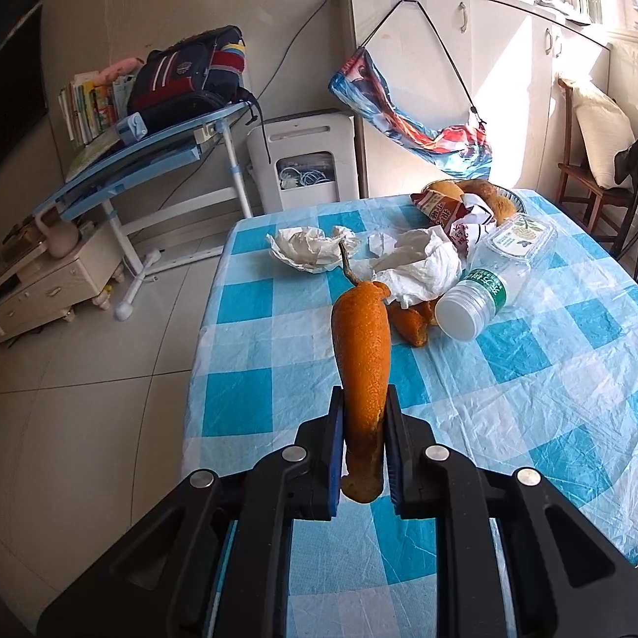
If this photo were rotated 90 degrees clockwise, would the white tissue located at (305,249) end up above or below the plastic bottle located at (510,255)?
[A] above
[B] below
A

Moving a pointer leftward across the image, is the white tissue reached after the plastic bottle located at (510,255)?
[A] no
[B] yes
B

